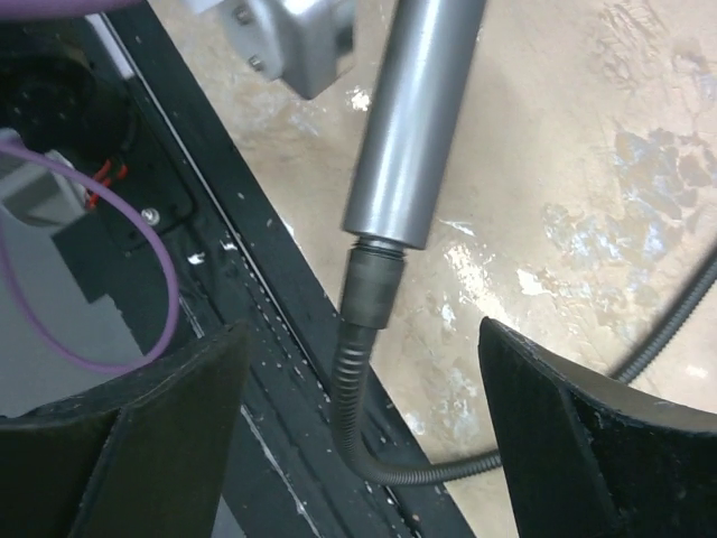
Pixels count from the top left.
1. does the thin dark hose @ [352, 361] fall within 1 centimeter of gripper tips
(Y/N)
N
